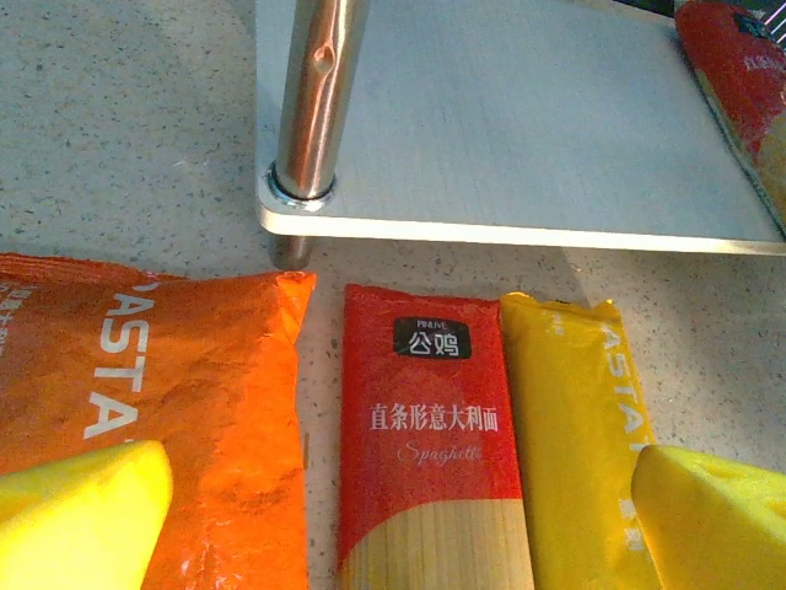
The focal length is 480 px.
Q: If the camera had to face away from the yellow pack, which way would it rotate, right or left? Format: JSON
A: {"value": "left"}
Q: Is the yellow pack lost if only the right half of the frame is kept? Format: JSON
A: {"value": "no"}
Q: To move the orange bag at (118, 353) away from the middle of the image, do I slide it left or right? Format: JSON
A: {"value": "left"}
